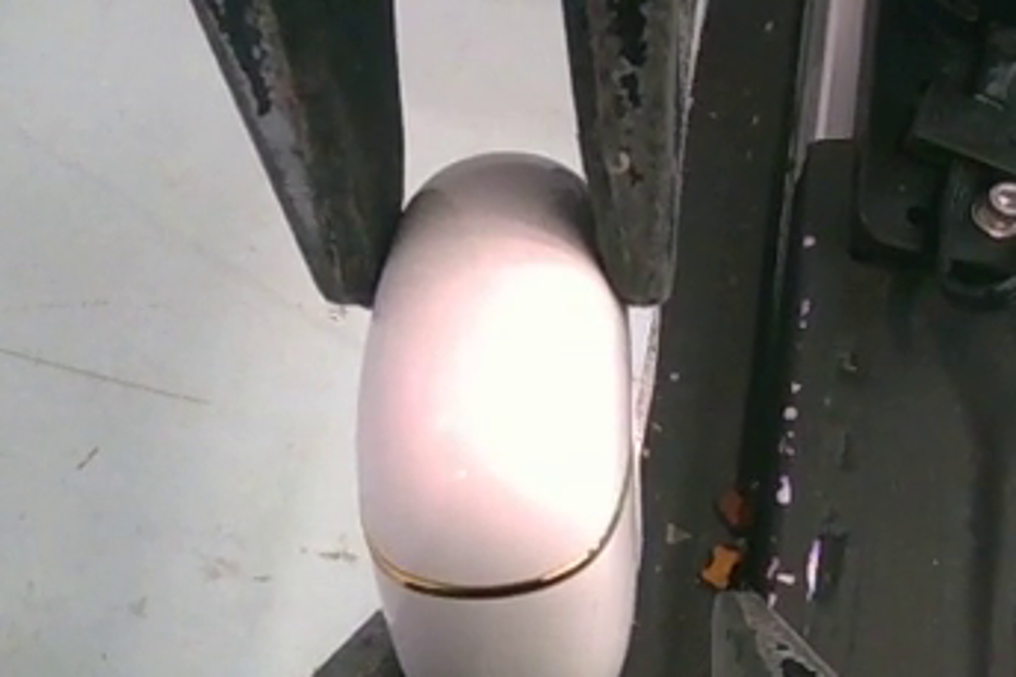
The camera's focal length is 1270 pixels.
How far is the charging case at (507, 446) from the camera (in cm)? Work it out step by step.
Actual size ≈ 2.2 cm
Edge pixels: (359, 454), (633, 440)
Apparent size = sqrt((633 - 359)^2 + (454 - 440)^2) = 274 px
Depth = focal length * actual size / apparent size = 1270 * 2.2 / 274 = 10.2 cm
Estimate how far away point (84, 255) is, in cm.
29.0
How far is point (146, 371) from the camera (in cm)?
28.1
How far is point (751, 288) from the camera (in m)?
0.319
